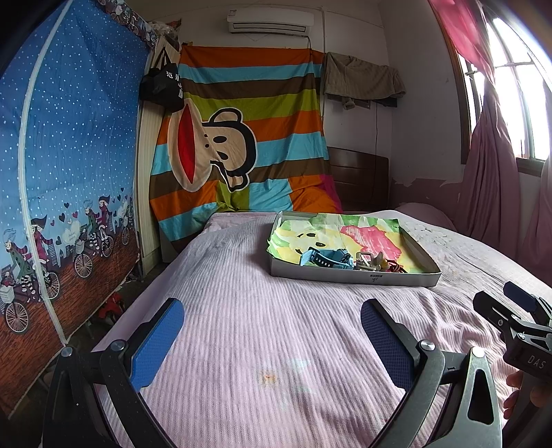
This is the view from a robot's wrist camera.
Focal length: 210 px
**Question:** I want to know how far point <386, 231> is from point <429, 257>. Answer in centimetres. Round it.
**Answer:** 16

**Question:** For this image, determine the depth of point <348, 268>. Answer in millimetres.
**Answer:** 327

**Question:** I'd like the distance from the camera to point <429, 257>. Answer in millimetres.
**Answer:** 378

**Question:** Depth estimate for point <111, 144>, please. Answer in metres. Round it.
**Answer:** 0.66

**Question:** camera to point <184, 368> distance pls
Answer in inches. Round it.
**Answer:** 6

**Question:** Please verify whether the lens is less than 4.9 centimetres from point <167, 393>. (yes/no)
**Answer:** No

